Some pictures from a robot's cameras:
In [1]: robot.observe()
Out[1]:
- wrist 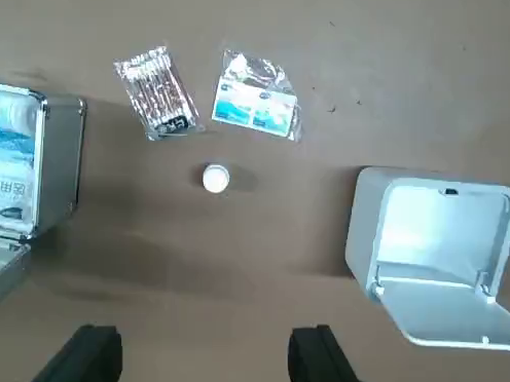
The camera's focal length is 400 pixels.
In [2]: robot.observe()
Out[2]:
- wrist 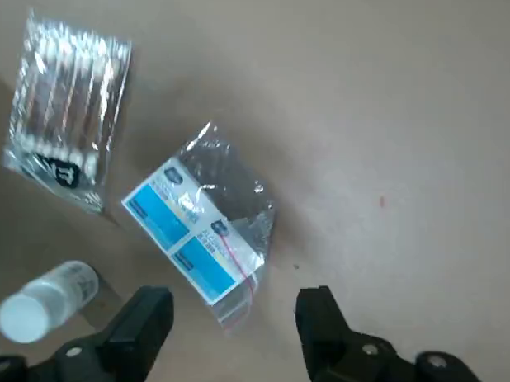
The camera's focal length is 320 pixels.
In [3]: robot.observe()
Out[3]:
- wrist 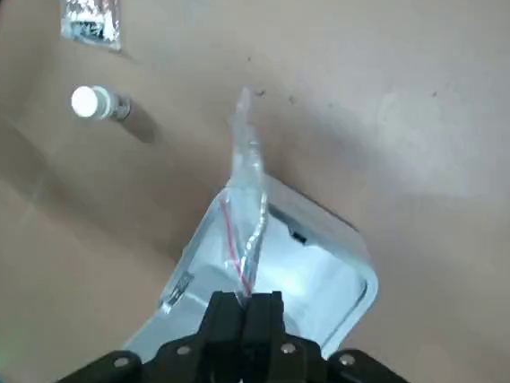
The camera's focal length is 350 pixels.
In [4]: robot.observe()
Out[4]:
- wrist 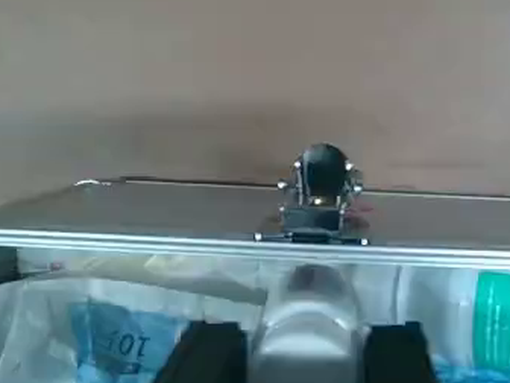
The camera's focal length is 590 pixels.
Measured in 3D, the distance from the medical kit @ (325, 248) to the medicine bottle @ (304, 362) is 0.048 meters.
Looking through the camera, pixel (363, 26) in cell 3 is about 0.337 meters away.
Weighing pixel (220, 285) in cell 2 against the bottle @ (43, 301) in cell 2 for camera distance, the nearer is the bottle @ (43, 301) in cell 2.
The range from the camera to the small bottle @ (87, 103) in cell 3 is 0.353 meters.
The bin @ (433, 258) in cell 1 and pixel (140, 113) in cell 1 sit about 0.441 meters from each other.
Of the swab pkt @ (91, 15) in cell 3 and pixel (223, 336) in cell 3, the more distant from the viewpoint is the swab pkt @ (91, 15) in cell 3.
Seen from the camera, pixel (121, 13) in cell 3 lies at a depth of 0.391 meters.
